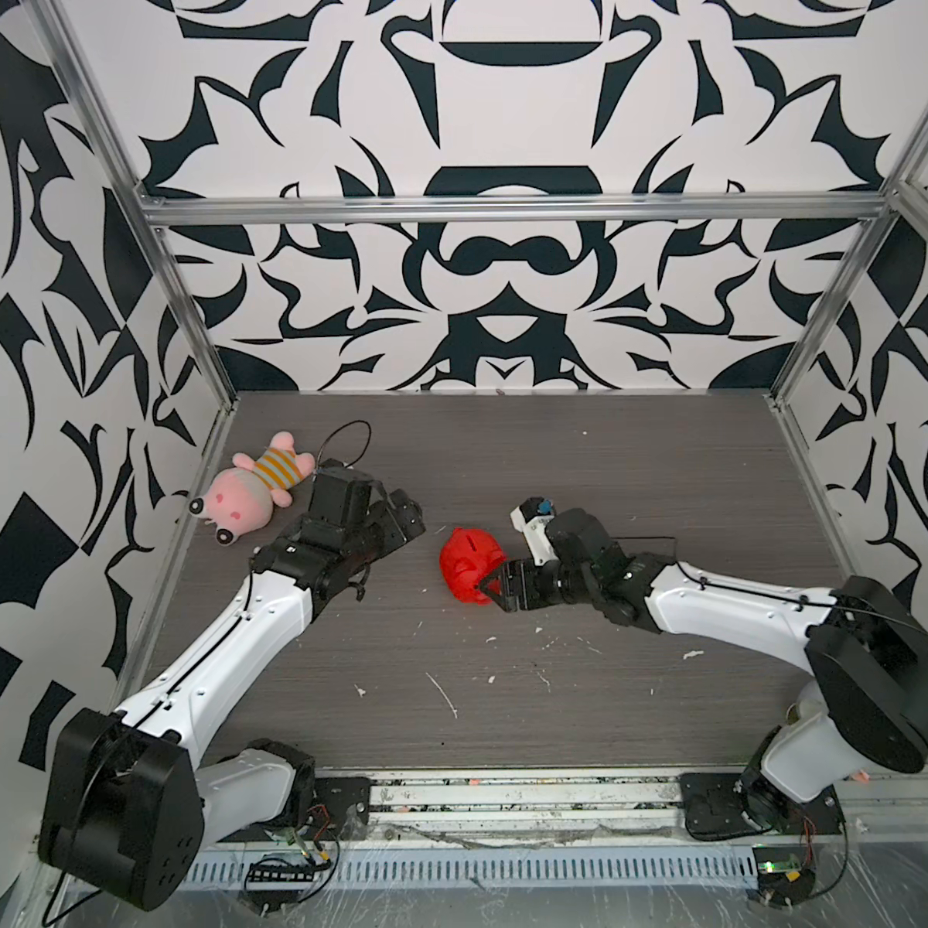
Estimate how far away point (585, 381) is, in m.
1.256
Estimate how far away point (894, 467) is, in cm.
94.7
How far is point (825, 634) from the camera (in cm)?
46.6
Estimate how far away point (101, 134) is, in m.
0.840
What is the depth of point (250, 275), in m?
1.059
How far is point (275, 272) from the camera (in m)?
1.057
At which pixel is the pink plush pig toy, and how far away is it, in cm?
(238, 499), 96.8 cm
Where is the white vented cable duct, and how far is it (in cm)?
(356, 868), 71.6 cm
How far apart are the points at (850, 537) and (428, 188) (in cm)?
95.9
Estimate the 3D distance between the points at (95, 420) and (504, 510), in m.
0.618
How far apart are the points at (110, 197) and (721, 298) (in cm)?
104.6
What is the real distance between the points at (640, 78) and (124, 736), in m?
0.956
